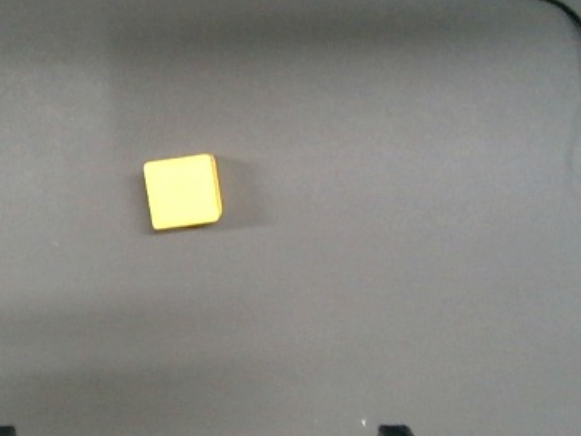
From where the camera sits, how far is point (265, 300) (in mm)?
508

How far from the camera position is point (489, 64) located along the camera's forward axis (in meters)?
0.501

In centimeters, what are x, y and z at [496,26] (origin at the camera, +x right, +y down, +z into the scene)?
(15.9, -14.9, 49.8)

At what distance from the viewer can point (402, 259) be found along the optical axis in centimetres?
51.2

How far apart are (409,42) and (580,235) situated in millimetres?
208

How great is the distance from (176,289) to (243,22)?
0.222 meters

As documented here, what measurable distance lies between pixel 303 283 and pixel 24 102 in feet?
0.893

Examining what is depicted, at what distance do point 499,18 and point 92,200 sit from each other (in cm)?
35.4

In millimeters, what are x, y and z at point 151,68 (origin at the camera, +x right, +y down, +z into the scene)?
(-112, -120, 486)

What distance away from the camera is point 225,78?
490 mm

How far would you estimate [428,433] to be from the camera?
52.7cm

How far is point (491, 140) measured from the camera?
1.660ft

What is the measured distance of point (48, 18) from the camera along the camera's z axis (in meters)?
0.477

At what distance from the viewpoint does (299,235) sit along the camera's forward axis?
1.656 ft

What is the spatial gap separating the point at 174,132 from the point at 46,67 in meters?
0.117

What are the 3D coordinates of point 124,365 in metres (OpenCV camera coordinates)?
(-0.142, 0.125, 0.508)

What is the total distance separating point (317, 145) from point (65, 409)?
0.311 metres

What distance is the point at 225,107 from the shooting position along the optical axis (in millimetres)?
492
